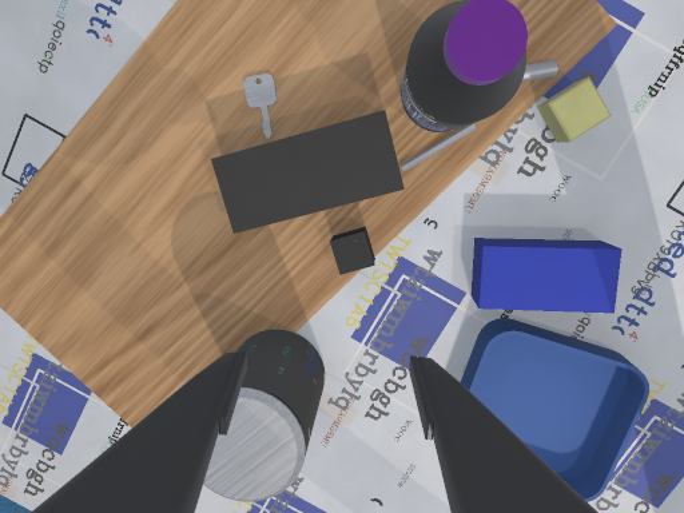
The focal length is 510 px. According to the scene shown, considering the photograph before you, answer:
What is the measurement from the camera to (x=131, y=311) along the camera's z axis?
0.408m

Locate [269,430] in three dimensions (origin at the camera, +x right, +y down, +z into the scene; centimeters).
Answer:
(-4.2, 10.0, 29.6)

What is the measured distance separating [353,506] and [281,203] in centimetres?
26.2

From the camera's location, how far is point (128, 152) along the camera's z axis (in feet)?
1.256

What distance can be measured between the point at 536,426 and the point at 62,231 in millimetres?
396

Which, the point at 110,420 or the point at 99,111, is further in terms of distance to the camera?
the point at 110,420

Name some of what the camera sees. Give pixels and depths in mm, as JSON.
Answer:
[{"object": "bottle", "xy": [470, 56], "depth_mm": 196}, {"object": "cube", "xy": [353, 250], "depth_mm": 357}, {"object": "key", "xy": [262, 96], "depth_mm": 364}, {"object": "block", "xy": [309, 173], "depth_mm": 335}, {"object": "can", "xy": [269, 418], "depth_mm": 294}]

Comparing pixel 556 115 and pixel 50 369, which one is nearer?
pixel 556 115

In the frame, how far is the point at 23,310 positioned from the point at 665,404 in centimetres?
50.6

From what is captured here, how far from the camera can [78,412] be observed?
1.411 feet

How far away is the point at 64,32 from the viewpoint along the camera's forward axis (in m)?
0.370

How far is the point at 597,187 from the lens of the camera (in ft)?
1.183

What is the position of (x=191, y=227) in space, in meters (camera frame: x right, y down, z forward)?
(-0.114, -0.022, 0.390)

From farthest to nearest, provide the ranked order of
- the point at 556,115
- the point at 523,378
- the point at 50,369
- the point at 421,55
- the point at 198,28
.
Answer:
the point at 50,369 > the point at 523,378 > the point at 198,28 > the point at 556,115 > the point at 421,55

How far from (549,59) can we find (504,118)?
1.85 inches

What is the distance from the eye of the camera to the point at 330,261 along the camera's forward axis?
0.386 metres

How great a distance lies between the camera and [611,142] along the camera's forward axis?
13.94 inches

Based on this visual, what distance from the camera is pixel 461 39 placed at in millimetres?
195
